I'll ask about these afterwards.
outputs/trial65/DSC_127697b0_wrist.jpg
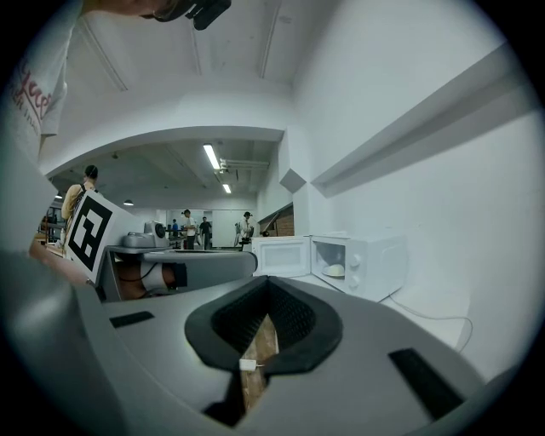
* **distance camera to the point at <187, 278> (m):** 0.08
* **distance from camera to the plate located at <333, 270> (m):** 0.60
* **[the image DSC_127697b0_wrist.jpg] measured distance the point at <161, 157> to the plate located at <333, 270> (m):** 5.27
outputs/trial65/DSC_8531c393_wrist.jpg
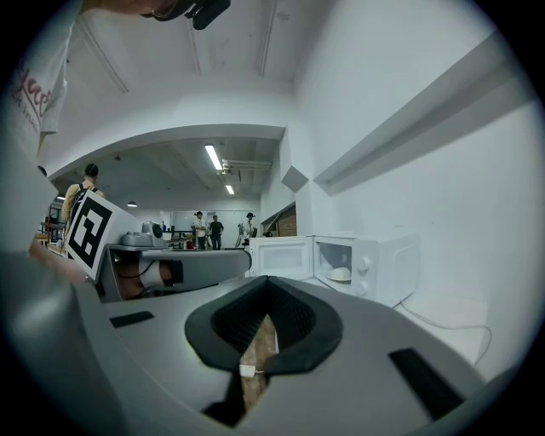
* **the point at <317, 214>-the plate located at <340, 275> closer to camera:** plate located at <340, 275>
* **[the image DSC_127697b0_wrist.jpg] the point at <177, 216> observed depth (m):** 4.95
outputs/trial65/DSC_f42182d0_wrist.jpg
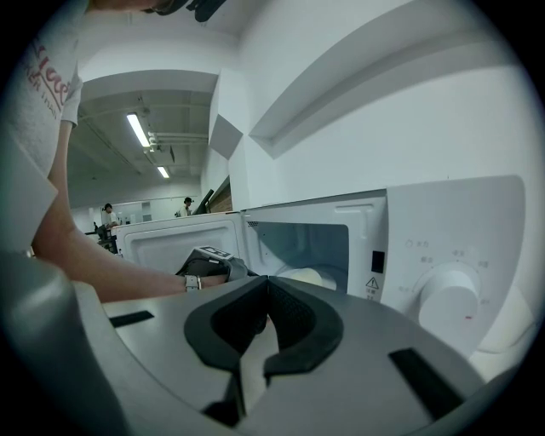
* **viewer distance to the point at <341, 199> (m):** 0.13
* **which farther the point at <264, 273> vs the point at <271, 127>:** point at <271, 127>
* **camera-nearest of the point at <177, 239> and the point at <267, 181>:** point at <177, 239>
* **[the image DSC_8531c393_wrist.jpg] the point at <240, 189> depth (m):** 5.77
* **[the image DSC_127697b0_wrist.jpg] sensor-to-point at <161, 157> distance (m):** 3.30
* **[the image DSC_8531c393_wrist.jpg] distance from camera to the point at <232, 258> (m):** 0.11
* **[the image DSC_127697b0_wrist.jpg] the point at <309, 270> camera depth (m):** 0.74
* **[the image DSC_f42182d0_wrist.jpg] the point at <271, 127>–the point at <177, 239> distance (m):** 0.73
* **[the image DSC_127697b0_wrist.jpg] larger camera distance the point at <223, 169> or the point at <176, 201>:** point at <176, 201>
